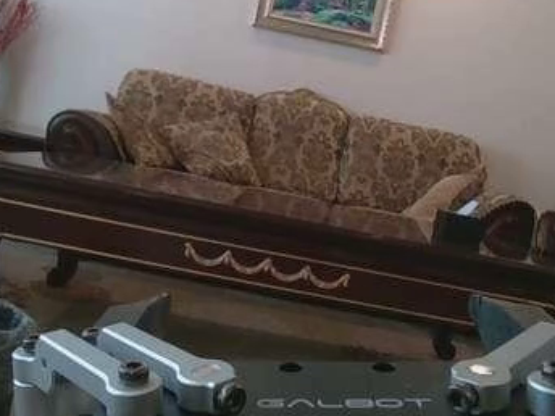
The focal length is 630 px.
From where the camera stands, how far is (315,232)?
1.663 meters

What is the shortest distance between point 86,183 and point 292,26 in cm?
228.5

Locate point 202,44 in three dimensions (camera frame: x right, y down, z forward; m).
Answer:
(-0.438, -0.956, 3.624)

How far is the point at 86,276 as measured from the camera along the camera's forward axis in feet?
8.492

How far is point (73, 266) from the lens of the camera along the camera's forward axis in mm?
2414

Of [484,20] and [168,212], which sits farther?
[484,20]

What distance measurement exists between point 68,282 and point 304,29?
2.006m

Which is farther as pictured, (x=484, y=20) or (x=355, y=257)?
(x=484, y=20)

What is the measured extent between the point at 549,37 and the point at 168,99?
224.8 centimetres

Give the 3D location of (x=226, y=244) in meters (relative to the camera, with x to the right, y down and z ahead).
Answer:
(-0.135, 0.094, 1.685)

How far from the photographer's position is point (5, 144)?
2.801 metres

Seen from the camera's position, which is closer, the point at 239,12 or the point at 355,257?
the point at 355,257

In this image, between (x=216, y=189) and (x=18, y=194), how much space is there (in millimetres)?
657

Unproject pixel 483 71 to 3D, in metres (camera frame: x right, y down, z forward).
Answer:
(1.211, -0.804, 3.641)

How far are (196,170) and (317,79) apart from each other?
103.6 cm

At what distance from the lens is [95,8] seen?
3600 mm

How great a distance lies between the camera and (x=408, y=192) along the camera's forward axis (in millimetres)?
3344

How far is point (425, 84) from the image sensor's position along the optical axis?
11.970 ft

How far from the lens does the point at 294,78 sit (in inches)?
143.55

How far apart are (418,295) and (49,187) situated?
1.018 meters

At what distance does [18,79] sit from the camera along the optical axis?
362.7 centimetres
